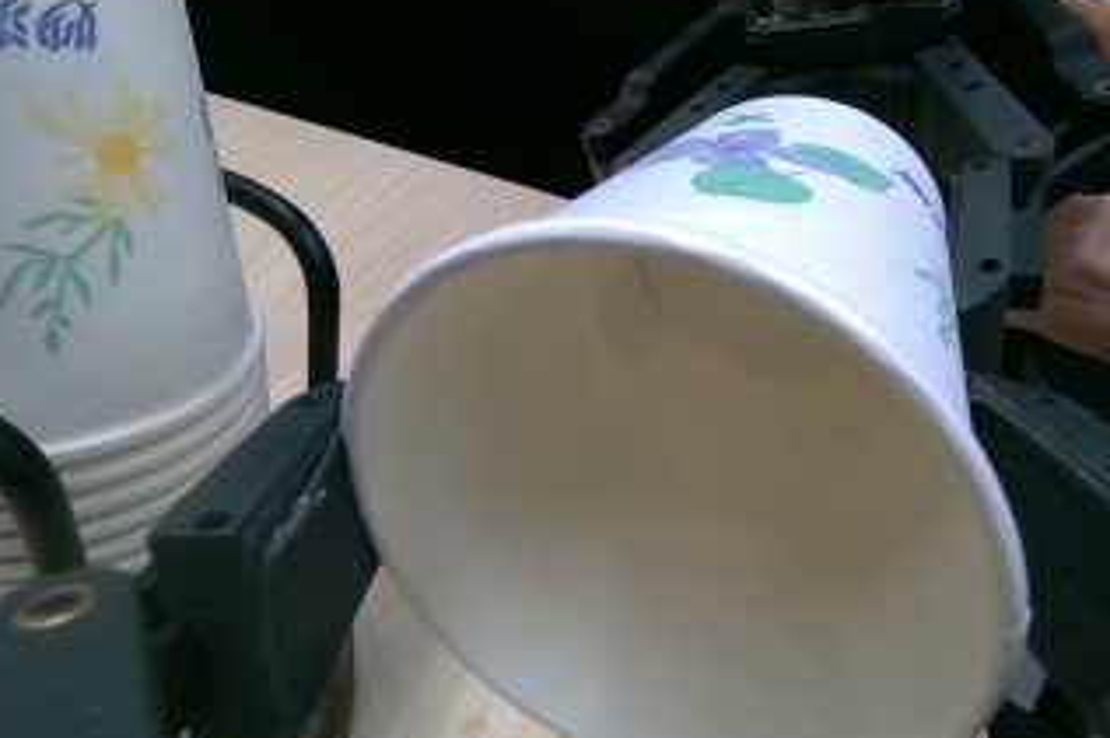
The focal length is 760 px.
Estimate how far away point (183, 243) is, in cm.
11.7
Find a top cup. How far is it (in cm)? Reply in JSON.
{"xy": [47, 292], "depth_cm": 10.3}
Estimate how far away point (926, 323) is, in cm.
6.7
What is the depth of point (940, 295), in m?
0.079
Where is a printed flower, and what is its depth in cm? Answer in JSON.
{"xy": [120, 138], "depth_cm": 10.3}
